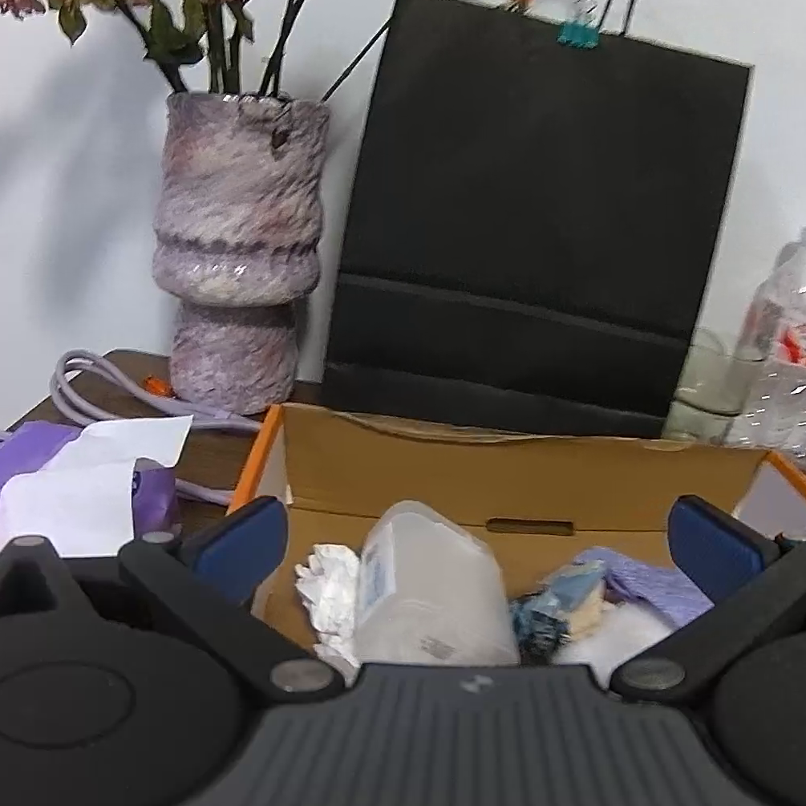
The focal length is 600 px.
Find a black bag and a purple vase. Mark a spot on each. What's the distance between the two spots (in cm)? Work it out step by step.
Black bag: at (538, 200), depth ≈ 39.0 cm
Purple vase: at (240, 211), depth ≈ 37.2 cm
Difference in the image plane ≈ 20.0 cm
Depth difference = 39.0 - 37.2 = 1.8 cm
Straight-line distance = √(difference in the image plane² + depth difference²) = √(20.0² + 1.8²) = 20.1 cm
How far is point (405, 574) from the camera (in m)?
0.235
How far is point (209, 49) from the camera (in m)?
0.327
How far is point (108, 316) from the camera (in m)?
0.523
